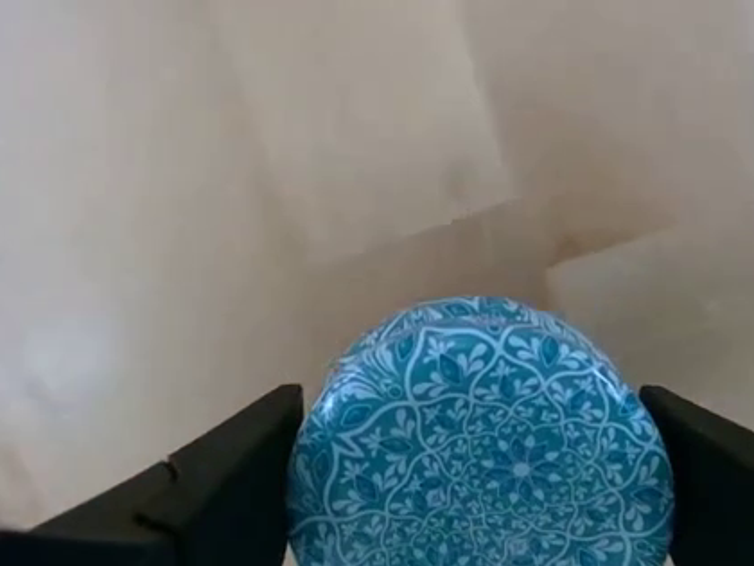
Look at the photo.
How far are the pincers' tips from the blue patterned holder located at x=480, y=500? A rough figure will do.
around 1 inch
